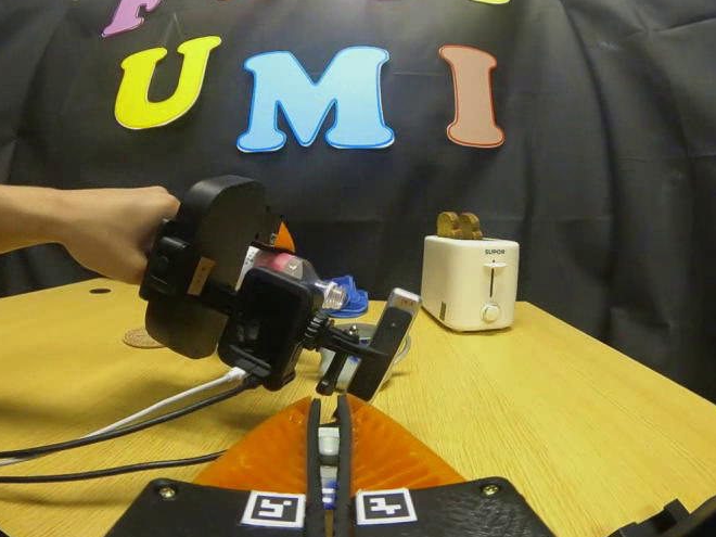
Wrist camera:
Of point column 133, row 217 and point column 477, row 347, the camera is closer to point column 133, row 217.
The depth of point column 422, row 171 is 732 millimetres.
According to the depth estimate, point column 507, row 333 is 538 millimetres from the camera.
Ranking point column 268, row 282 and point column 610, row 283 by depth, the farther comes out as point column 610, row 283.
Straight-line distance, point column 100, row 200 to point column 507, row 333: 580 millimetres.
